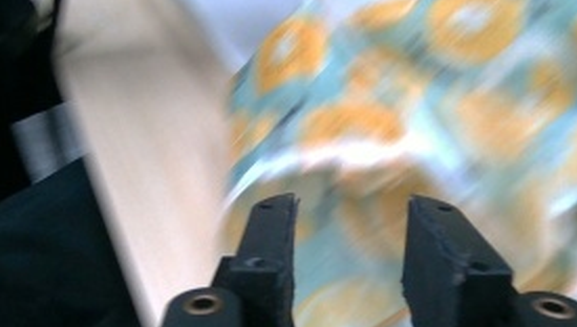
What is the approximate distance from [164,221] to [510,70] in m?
0.20

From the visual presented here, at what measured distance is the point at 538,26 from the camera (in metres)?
0.22

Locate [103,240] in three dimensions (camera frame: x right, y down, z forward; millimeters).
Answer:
(-137, 57, 341)

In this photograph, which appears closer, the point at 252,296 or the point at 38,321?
the point at 252,296

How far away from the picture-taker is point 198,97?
34.1 centimetres

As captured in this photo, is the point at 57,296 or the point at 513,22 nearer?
the point at 513,22

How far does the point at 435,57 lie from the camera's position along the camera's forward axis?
9.25 inches

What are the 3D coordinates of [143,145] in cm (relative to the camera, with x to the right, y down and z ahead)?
(-9.7, -1.2, 31.4)

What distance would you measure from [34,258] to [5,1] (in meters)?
0.21

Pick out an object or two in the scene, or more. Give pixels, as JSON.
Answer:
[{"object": "blurred cloth", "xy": [513, 103]}]

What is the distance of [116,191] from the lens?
287 mm

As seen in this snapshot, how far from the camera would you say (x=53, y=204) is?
0.37m

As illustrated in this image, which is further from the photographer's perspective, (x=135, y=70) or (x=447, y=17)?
(x=135, y=70)

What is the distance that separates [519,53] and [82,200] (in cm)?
32.1

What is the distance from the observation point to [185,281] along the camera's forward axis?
0.23m

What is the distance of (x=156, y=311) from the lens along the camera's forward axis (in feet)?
0.73

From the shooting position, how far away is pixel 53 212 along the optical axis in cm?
36.6

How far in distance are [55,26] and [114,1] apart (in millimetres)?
85
